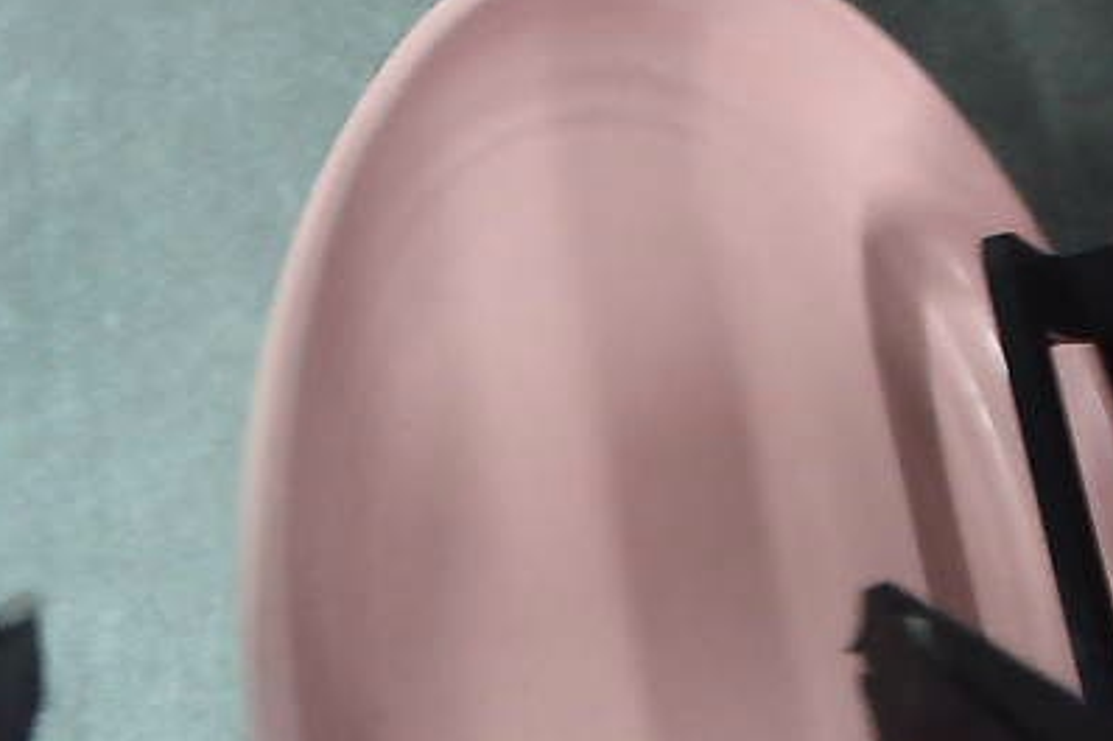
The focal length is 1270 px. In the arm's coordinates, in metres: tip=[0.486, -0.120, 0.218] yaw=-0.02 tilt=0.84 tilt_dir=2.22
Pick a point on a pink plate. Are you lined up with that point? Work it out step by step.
Pink plate: at (658, 496)
Spot straight below the gripper: (834, 646)
Error right in the image ≈ -0.015 m
Error up in the image ≈ 0.023 m
Image right, in the arm's axes = (cos(yaw), sin(yaw)) = (cos(-0.02), sin(-0.02)) = (1.000, -0.020)
Image up, in the arm's axes = (-sin(yaw), cos(yaw)) = (0.020, 1.000)
Move = error right × image right + error up × image up = -0.015 × (1.000, -0.020) + 0.023 × (0.020, 1.000) = (-0.015, 0.023) m
Goal = tip + move = (0.486, -0.120) + (-0.015, 0.023) = (0.471, -0.097) m
Length of the move = √((-0.015)² + 0.023²) = 0.027 m
Lined up (within 0.02 m)? 0.027 ≥ 0.02, so no
